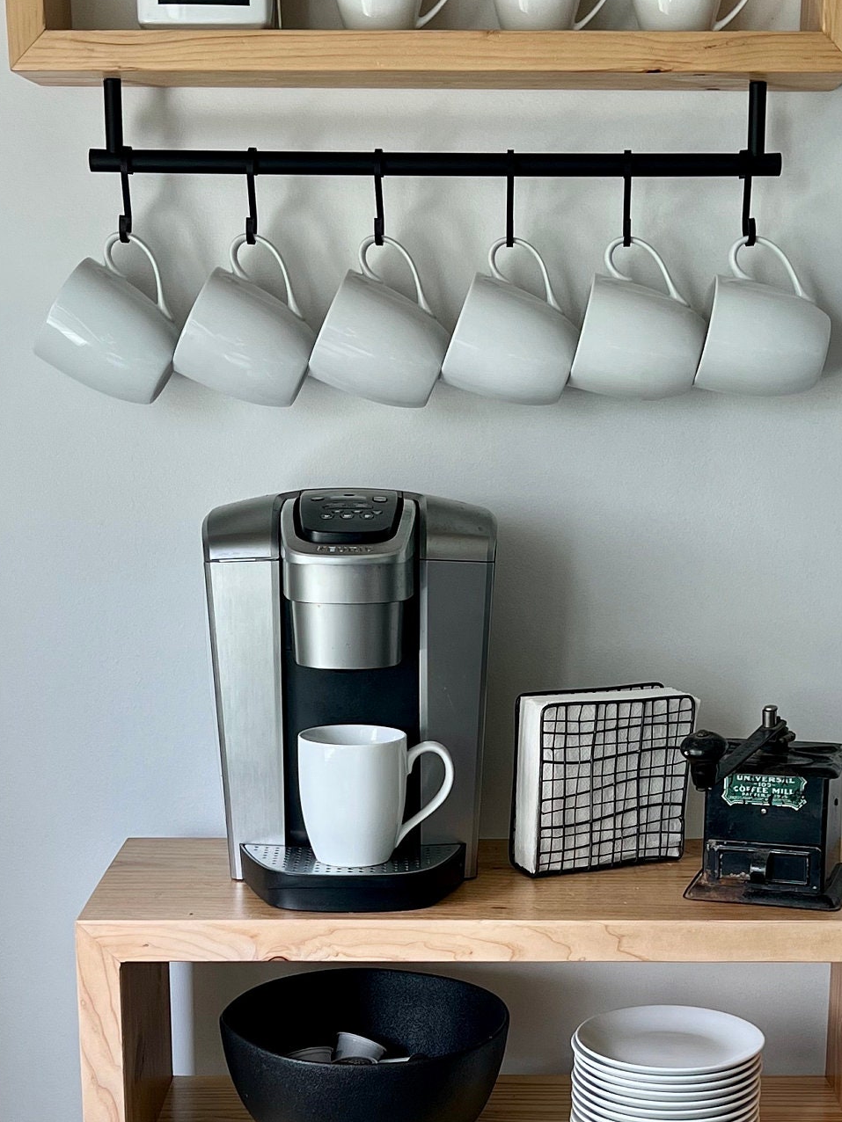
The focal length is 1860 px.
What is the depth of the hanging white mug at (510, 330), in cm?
170.8
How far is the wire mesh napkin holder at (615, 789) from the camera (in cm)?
176.1
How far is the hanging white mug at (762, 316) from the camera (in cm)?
172.6
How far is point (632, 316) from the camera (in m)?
1.712
